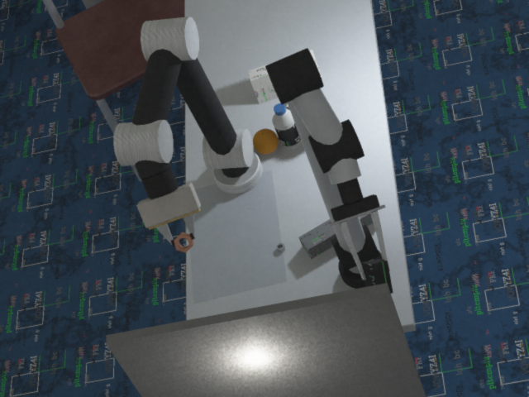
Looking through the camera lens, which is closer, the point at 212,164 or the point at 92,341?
the point at 212,164

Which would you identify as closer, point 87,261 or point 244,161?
point 244,161

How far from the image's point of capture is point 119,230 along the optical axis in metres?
4.558

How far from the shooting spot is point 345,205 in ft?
8.722

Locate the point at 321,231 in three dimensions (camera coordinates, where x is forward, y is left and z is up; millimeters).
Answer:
(3195, -138, -78)

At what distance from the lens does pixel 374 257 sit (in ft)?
10.023

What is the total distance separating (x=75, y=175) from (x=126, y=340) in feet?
7.374

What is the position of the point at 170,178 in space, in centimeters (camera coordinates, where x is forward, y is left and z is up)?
(294.4, 20.7, 4.5)

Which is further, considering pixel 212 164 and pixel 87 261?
pixel 87 261

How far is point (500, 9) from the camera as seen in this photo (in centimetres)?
471.9

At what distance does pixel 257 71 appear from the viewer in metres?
3.501

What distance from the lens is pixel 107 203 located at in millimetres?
4646

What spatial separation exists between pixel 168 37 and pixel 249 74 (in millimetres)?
597

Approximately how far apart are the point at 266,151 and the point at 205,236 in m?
0.277

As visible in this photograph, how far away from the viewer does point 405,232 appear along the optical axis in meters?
4.236

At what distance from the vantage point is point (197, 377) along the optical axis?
8.877 ft

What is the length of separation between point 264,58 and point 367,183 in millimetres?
561
